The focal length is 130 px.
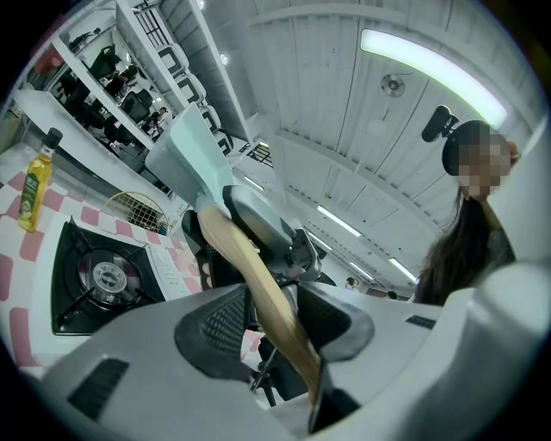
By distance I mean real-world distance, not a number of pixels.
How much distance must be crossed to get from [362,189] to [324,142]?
115.2cm

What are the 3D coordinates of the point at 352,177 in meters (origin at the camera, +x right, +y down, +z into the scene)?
(1.443, -0.817, 2.138)

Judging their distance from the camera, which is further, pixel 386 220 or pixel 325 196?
pixel 325 196

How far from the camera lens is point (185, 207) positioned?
4.475ft

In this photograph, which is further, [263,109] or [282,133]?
[282,133]

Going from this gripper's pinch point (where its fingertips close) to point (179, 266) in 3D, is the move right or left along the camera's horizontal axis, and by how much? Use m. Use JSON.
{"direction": "left", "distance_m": 0.380}

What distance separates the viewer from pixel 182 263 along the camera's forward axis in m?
0.423

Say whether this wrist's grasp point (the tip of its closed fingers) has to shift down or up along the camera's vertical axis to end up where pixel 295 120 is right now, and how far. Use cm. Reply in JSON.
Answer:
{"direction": "up", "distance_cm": 182.7}

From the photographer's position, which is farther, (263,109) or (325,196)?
(325,196)

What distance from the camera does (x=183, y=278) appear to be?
42.4cm

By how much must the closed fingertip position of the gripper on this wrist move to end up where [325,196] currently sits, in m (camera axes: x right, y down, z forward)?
(1.336, -0.700, 3.209)

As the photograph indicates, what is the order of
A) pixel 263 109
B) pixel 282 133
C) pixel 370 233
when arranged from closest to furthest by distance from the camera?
pixel 263 109, pixel 282 133, pixel 370 233

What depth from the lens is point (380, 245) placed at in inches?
122.86

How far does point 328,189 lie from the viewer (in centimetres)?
294.9

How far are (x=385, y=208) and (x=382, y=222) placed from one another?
511 millimetres

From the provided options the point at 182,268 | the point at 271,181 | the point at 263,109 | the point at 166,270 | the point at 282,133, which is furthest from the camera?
the point at 271,181

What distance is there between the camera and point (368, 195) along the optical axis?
218.1cm

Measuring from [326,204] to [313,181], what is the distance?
86.7 centimetres

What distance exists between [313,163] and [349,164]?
2.958ft

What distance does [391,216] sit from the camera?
2093 millimetres

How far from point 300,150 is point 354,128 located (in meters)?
1.254

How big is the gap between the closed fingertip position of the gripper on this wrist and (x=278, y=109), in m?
2.771

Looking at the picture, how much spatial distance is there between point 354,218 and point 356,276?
300.2 centimetres

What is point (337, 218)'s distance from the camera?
9.611 ft

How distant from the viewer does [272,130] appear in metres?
2.213

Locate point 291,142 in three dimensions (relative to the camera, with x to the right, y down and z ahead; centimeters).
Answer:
(31.1, -146.6, 220.2)

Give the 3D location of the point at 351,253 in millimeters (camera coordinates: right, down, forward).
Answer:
(2998, 1279, 4562)
